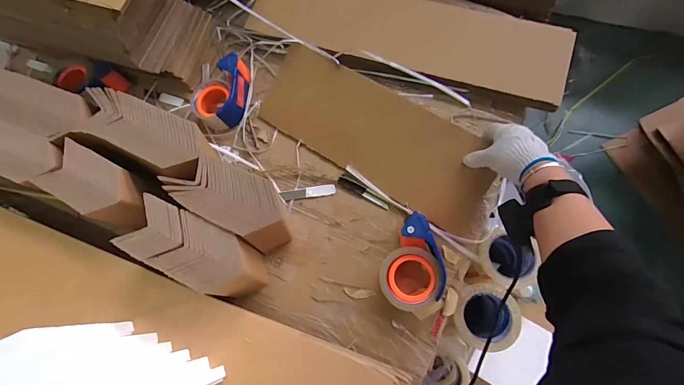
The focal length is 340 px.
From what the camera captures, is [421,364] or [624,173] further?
[624,173]

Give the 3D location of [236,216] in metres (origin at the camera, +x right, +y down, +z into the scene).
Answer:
(-0.146, 0.033, 0.470)

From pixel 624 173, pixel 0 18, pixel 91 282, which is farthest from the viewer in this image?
pixel 624 173

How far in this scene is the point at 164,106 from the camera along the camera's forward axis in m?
0.744

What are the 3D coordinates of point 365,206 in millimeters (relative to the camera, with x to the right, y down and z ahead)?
(43, 26, 620)

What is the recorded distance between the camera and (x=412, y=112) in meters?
0.580

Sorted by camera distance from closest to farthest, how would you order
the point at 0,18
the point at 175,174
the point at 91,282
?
the point at 175,174, the point at 91,282, the point at 0,18

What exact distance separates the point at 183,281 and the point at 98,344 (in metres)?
0.124

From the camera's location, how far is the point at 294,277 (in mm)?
608

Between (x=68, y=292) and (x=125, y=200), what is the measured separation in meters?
0.202

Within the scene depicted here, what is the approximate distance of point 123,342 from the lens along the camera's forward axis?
1.503 feet

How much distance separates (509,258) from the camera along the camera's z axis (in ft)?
1.934

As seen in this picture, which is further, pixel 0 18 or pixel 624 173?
pixel 624 173

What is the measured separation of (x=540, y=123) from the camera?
1.422 meters

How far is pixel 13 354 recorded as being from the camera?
1.212ft

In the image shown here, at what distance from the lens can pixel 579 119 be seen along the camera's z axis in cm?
138.2

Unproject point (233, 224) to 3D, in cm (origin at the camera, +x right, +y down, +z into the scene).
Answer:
(-14.8, 4.3, 46.5)

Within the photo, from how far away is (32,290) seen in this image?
1.853ft

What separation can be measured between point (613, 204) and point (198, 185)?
183.9 cm

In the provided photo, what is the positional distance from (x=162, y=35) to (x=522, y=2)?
99.3cm

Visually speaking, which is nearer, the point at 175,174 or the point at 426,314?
the point at 175,174

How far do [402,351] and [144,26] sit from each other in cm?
70.8

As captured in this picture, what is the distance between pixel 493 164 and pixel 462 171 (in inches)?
2.62
